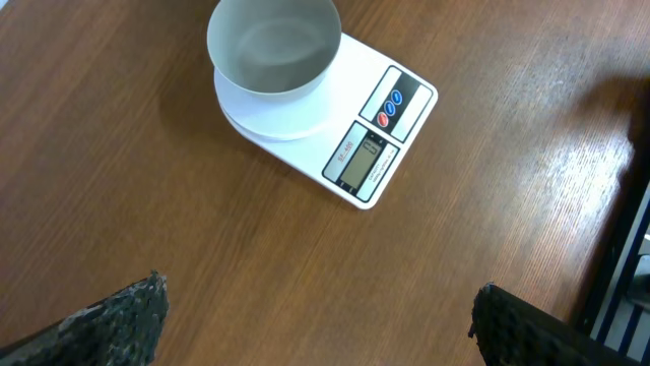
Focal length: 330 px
the red button sideways correction: 59 millimetres right
the white scale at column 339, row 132 lateral position vs fingertips: 15 millimetres right
the white scale axial distance ahead of gripper: 256 millimetres
forward reach from the gripper tips to the red button: 268 millimetres
